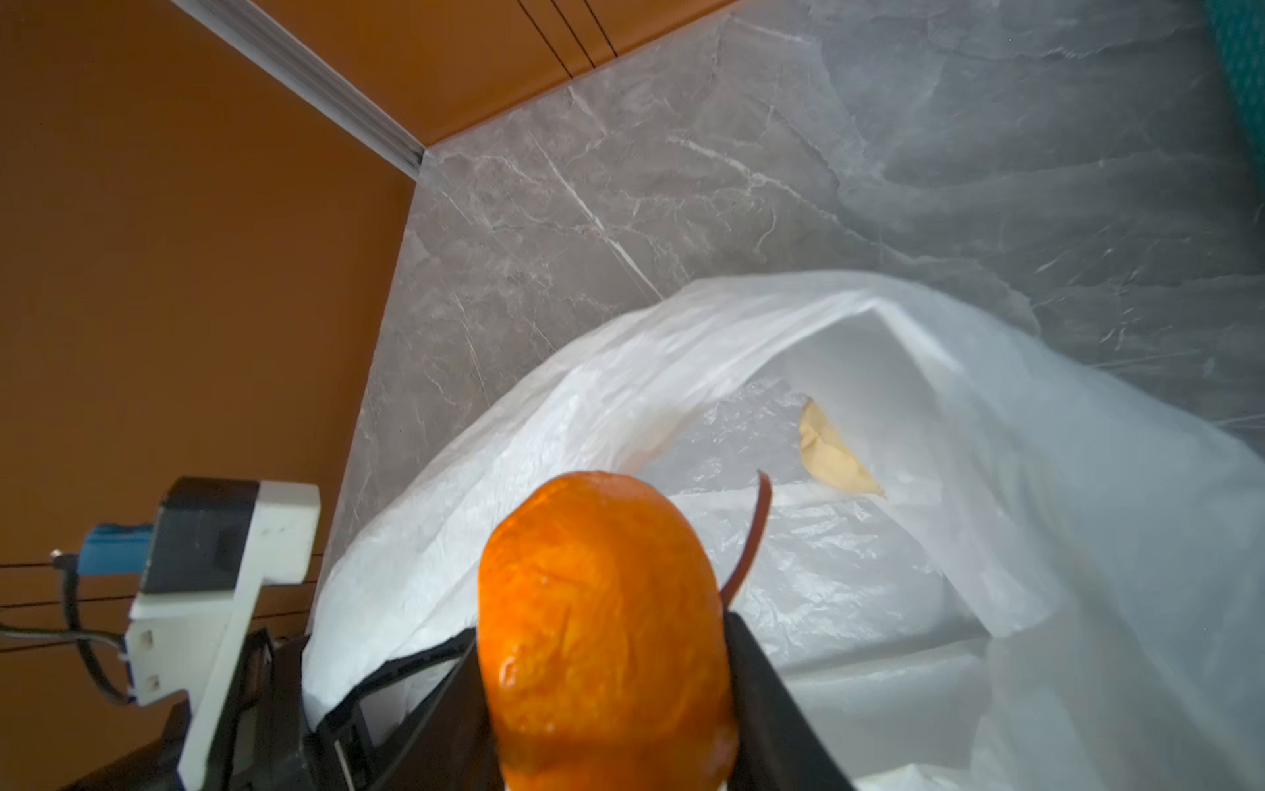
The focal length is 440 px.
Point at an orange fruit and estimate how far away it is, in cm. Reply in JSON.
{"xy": [603, 660], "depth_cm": 6.6}
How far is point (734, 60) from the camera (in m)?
0.45
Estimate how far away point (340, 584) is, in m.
0.18
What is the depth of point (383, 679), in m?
0.20
